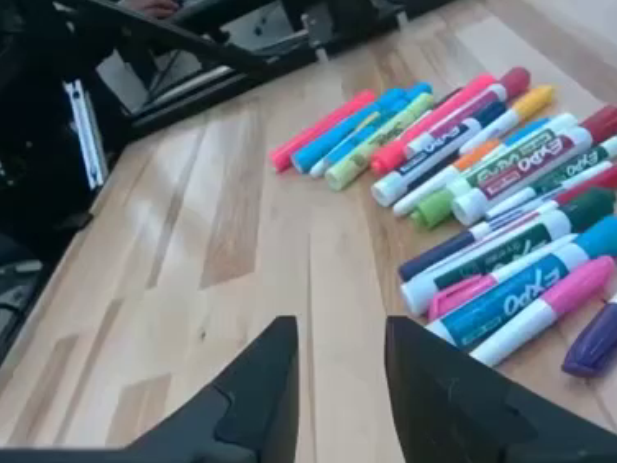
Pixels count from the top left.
> If the image centre were the origin and the x-axis pointed right, would the purple cap at (604, 335)'s x value be positive or negative?
positive
> If you swept your gaze across the photo from one side edge to the other, which edge, right or left, should you start from to reach the purple cap at (604, 335) as late as possible?
left
